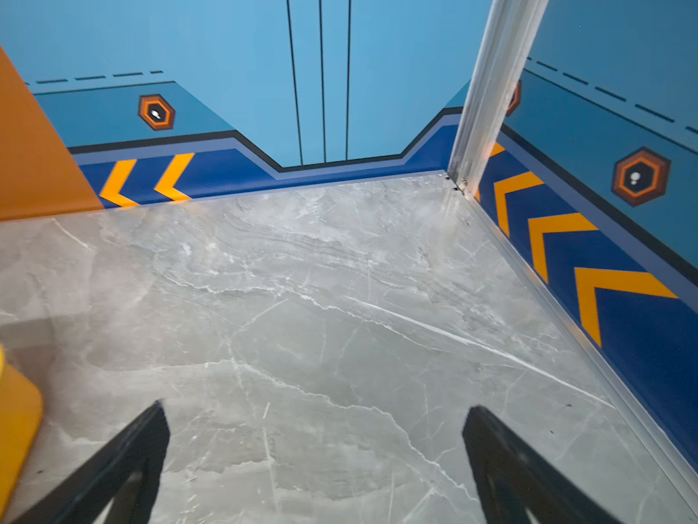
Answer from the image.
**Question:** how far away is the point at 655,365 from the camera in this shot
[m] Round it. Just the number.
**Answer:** 0.29

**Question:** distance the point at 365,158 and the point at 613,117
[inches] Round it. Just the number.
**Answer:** 11

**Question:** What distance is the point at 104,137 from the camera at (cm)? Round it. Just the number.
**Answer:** 36

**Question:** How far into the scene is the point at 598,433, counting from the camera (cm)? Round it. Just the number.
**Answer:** 24

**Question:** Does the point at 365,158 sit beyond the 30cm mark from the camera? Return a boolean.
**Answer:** True

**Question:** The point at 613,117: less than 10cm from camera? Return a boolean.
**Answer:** False

